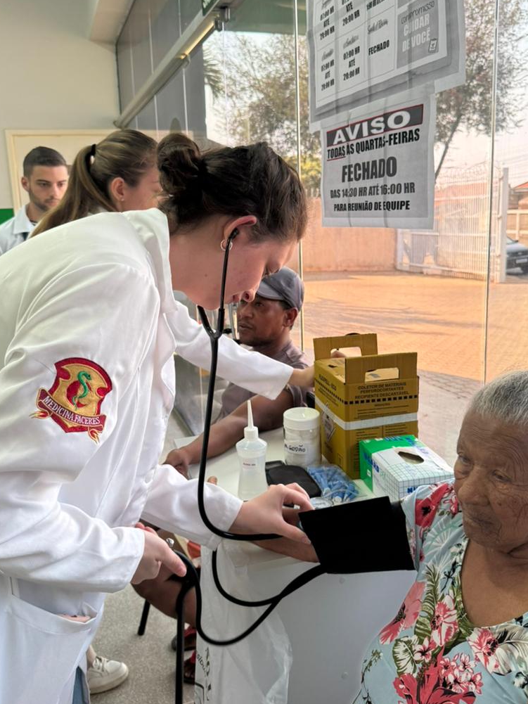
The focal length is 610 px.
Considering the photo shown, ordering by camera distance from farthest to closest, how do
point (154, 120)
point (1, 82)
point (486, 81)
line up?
point (1, 82)
point (154, 120)
point (486, 81)

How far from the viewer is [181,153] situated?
1.01 metres

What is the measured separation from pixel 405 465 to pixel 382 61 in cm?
84

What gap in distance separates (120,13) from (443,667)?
5.43 metres

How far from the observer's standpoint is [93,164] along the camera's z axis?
1.98 meters

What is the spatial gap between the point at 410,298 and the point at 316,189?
49 cm

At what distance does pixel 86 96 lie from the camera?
5.81 metres

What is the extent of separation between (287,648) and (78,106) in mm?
5787

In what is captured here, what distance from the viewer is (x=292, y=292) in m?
1.85

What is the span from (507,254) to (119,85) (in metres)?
5.62

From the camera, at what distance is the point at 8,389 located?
0.71 m

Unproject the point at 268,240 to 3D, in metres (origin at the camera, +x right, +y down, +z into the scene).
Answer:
(0.01, -0.19, 1.04)

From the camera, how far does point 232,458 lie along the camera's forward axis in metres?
1.65

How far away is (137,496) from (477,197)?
816 mm

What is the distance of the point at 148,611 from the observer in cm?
208

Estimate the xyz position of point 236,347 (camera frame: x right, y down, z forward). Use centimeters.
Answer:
(-7, -1, 164)

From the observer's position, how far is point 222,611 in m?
1.18

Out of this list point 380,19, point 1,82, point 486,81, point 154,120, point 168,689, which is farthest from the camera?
point 1,82

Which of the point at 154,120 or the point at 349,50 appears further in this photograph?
the point at 154,120

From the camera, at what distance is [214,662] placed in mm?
1188

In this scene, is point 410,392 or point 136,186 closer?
point 410,392

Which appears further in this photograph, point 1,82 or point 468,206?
point 1,82

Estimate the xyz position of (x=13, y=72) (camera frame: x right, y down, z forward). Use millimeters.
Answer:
(-2321, -2594, 5552)
